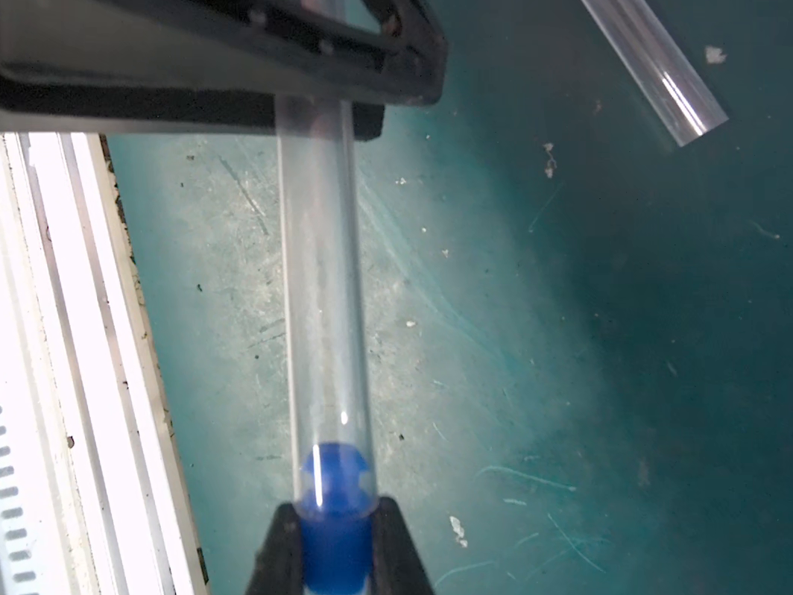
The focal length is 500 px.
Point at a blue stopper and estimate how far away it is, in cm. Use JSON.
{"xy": [335, 512], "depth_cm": 8.7}
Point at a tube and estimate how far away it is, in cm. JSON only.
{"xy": [683, 102], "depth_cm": 17.5}
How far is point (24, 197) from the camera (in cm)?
28.6
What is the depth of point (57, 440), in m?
0.276
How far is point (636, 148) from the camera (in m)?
0.180
